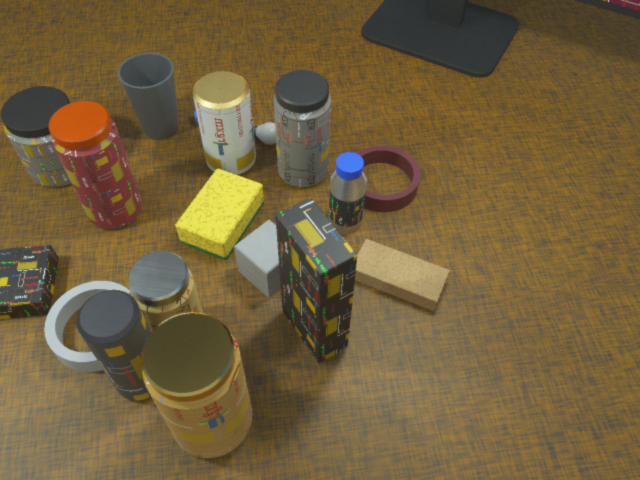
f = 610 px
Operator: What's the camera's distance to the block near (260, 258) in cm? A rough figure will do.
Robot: around 66 cm
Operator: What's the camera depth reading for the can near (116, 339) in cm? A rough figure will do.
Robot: around 51 cm
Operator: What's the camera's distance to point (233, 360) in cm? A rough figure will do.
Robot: around 49 cm
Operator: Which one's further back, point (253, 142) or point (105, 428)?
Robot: point (253, 142)
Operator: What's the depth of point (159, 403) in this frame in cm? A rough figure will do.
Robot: around 49 cm
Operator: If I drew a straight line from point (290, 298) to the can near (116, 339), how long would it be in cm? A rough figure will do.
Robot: around 18 cm
